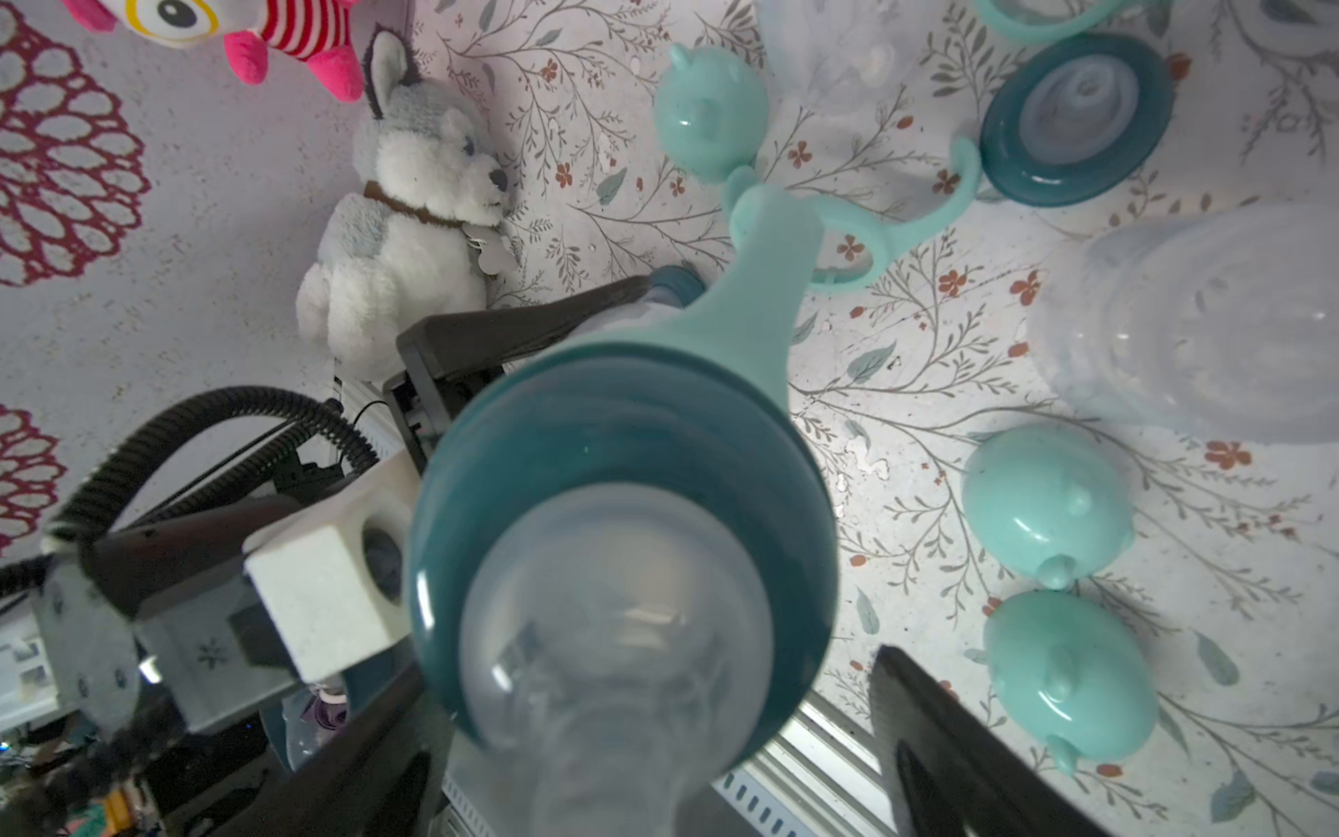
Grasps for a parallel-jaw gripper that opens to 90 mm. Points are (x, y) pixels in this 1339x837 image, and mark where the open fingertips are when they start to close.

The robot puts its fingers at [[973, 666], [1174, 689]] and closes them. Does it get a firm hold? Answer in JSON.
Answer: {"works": true}

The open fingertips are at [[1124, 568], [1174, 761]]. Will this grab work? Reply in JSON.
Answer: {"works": false, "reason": "slips"}

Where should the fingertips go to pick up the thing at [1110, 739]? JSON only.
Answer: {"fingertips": [[965, 667], [1181, 668]]}

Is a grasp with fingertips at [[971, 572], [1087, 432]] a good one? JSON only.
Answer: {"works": false, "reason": "blocked"}

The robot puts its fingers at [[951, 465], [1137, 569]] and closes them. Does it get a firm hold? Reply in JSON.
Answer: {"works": true}

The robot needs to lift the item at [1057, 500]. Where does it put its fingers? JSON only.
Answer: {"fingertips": [[963, 439], [1134, 578]]}

